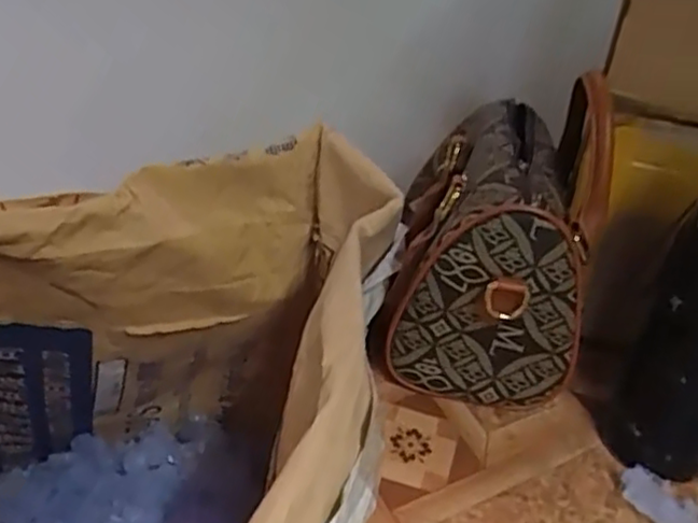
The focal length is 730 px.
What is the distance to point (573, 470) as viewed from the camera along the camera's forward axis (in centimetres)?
47.9

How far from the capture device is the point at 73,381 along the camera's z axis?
739 mm

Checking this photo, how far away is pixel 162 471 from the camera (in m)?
0.80

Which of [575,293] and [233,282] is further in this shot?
[233,282]

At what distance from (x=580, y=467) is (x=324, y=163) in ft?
1.10

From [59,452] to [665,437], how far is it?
0.66m

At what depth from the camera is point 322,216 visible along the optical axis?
686 millimetres

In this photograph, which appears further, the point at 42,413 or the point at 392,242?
the point at 42,413

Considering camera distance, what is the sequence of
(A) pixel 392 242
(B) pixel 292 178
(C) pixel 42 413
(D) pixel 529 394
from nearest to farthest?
(D) pixel 529 394, (A) pixel 392 242, (B) pixel 292 178, (C) pixel 42 413

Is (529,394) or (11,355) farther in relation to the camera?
(11,355)

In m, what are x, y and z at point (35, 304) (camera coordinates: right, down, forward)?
(-0.279, 0.038, 0.651)

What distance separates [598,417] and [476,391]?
99 mm

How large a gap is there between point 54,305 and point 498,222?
1.354 ft

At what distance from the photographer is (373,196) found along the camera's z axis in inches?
23.24

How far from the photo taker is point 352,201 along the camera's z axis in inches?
24.99

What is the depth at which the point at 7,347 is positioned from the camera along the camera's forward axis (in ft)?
2.29

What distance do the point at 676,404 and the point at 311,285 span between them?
0.39 meters

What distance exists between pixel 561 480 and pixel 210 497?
16.70 inches

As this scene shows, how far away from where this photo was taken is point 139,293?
2.126 feet

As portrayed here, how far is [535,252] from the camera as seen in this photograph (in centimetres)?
45.5

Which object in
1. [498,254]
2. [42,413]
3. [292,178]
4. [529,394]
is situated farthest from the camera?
[42,413]

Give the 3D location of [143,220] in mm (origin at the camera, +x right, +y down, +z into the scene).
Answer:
(-177, -36, 632)

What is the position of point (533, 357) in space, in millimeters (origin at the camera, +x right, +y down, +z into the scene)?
(125, 65, 492)
